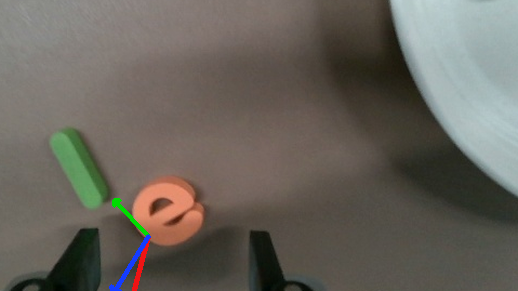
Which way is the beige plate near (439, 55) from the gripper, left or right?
My answer: right.

